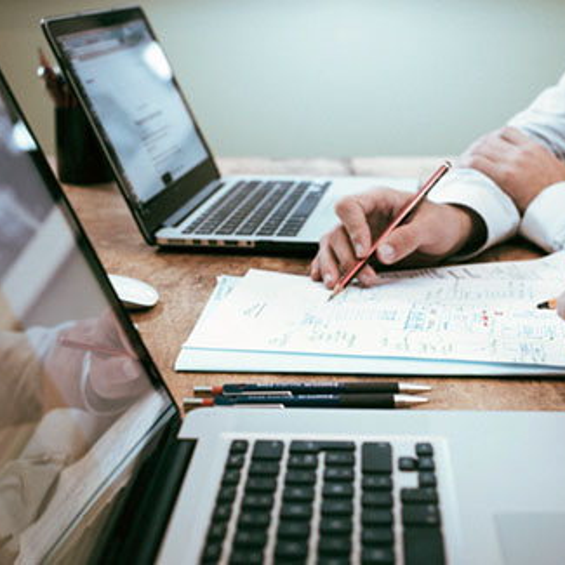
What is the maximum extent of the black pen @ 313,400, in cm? 14.6 centimetres
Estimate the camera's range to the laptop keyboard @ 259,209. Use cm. 80.9 centimetres
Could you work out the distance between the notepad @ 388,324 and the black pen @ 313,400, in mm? 101 millimetres
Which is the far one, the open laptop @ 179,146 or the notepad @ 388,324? the open laptop
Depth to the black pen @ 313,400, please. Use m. 0.529 metres
